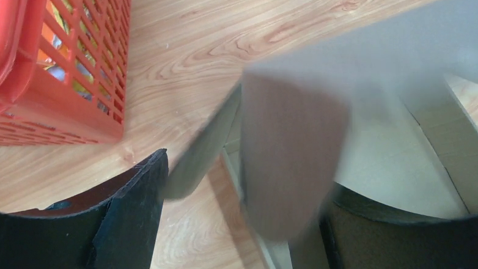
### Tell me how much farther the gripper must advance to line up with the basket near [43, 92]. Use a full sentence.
The approach-axis offset between the TCP and the basket is 0.7 inches.

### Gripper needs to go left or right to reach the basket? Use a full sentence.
In this image, the basket sits on the gripper's left.

